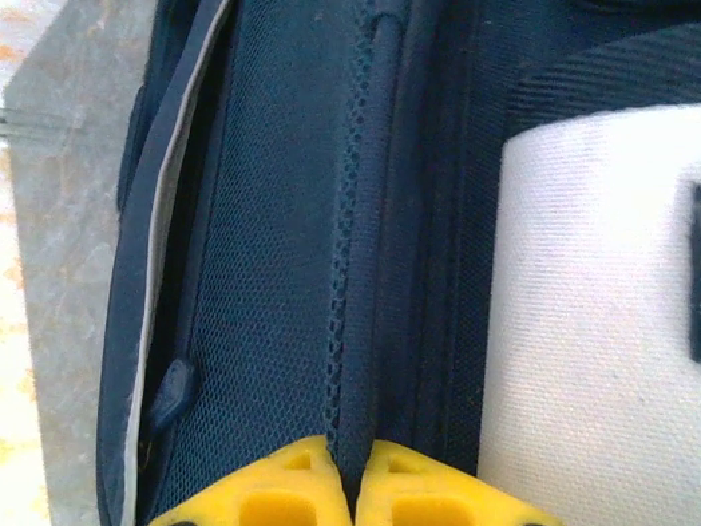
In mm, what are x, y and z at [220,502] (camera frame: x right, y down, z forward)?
(-17, 31, 68)

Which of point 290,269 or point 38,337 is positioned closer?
point 290,269

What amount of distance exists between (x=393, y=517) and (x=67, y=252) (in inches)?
20.68

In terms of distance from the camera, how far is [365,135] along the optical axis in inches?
3.66

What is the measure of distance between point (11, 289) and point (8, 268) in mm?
27

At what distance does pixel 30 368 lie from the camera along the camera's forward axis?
25.72 inches

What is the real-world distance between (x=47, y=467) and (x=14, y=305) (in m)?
0.21

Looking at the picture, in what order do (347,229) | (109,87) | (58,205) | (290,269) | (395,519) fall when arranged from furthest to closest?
(58,205) → (109,87) → (290,269) → (347,229) → (395,519)

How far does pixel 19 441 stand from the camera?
0.63 m

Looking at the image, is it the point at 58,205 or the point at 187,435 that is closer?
the point at 187,435

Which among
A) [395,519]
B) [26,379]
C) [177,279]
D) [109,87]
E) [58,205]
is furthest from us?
[26,379]

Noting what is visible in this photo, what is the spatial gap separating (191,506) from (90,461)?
506mm

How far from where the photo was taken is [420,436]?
0.375 ft

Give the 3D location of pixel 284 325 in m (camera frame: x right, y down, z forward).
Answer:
(-0.016, 0.016, 0.130)

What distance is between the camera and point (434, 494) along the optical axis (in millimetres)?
70

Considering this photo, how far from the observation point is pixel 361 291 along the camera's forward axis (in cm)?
8.8

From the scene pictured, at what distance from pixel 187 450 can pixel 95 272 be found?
376mm

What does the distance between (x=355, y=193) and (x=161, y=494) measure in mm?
111

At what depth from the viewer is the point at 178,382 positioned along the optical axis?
0.478 ft

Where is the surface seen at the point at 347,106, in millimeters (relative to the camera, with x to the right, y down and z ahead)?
(-1, -29, 96)

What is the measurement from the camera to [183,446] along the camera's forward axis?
0.14 m

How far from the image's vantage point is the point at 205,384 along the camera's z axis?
0.14 meters
